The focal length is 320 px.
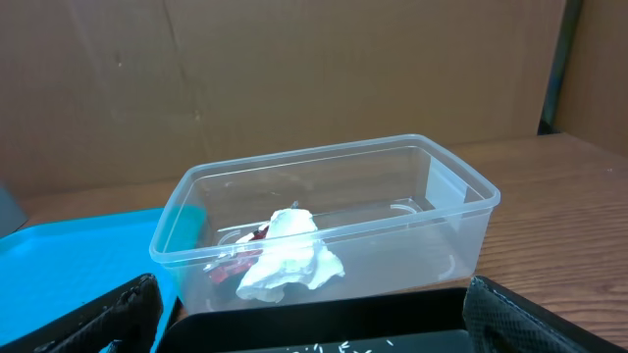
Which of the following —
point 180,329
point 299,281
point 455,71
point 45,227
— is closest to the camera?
point 180,329

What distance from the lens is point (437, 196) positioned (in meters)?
0.40

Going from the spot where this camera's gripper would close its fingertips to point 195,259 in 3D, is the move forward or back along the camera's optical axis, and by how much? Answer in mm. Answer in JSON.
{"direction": "forward", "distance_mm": 169}

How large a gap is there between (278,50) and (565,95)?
1.879 feet

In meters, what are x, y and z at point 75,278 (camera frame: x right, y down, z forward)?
(-0.288, 0.127, 0.384)

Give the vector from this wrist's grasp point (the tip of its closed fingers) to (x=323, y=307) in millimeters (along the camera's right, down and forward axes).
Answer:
(10, 76, 171)

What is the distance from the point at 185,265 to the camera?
26.6 cm

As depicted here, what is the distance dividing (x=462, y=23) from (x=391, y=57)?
0.435ft

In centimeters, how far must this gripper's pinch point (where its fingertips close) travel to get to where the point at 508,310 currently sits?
5.1

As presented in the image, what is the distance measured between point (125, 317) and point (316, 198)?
0.38 m

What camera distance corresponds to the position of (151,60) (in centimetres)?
53.2

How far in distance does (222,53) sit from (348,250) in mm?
415

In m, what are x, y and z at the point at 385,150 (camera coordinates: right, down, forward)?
(0.101, -0.034, 0.433)

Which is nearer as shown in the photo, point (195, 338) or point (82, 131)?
point (195, 338)

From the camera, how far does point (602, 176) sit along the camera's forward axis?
18.81 inches

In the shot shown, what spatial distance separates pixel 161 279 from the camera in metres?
0.37

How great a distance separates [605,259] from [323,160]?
0.33 meters

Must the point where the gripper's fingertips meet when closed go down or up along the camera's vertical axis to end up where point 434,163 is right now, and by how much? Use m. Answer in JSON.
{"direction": "up", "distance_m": 0.050}

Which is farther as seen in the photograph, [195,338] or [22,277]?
[22,277]

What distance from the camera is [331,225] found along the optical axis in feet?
1.44

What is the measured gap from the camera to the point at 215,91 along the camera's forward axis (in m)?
0.56

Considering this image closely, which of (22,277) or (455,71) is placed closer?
(22,277)

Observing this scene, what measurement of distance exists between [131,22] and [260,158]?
32.4 cm

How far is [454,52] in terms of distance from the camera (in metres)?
0.56

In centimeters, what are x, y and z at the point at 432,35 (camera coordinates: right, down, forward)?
(20.9, -24.1, 54.7)

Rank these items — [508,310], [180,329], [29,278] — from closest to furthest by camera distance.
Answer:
[508,310]
[180,329]
[29,278]

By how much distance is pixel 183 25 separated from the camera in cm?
51.2
